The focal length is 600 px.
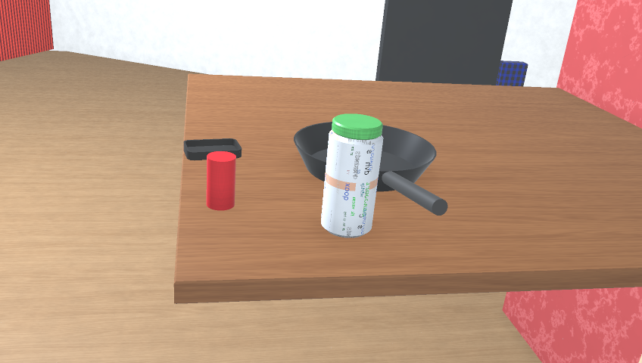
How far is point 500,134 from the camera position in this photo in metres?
1.271

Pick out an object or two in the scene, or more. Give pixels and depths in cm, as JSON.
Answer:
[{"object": "jar", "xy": [351, 175], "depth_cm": 75.5}, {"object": "tray", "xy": [210, 145], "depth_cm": 106.0}, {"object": "cylinder", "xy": [220, 180], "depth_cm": 82.1}]

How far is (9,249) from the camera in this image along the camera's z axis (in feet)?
7.031

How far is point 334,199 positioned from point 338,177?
3.2 cm

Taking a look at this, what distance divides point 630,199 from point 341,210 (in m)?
0.539

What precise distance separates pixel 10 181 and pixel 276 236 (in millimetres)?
2280

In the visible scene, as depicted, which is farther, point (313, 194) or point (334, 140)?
point (313, 194)

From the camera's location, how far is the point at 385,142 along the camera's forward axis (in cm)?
110.7

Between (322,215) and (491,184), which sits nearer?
(322,215)

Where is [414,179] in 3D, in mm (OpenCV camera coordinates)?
(150, -3, 967)

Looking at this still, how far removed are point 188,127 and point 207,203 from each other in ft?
1.139

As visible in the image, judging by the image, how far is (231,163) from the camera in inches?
32.24

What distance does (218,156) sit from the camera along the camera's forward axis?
2.708 feet

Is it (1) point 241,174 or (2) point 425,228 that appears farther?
(1) point 241,174

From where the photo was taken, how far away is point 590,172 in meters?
1.105

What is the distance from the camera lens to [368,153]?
0.747 m

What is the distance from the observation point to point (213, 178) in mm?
822

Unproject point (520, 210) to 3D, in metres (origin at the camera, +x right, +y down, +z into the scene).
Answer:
(0.306, 0.045, 0.924)
